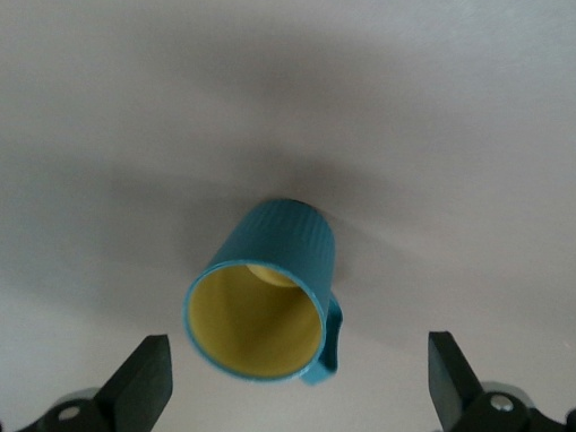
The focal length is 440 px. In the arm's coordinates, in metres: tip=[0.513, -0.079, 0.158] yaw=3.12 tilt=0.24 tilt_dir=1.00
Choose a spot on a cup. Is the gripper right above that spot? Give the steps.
Cup: at (261, 310)
Going straight down, the gripper lands at: (337, 199)
Offset right in the picture ≈ -0.049 m
Offset up in the picture ≈ -0.070 m
Picture right, in the arm's axes = (cos(yaw), sin(yaw)) = (cos(3.12), sin(3.12)) = (-1.000, 0.022)
Picture up, in the arm's axes = (-sin(yaw), cos(yaw)) = (-0.022, -1.000)
Move = offset right * picture right + offset up * picture up = -0.049 * (-1.000, 0.022) + (-0.070) * (-0.022, -1.000) = (0.051, 0.069) m
Goal = tip + move = (0.513, -0.079) + (0.051, 0.069) = (0.564, -0.010) m
Distance to move = sqrt(0.051^2 + 0.069^2) = 0.086 m
Lined up (within 0.02 m)? 0.086 >= 0.02, so no
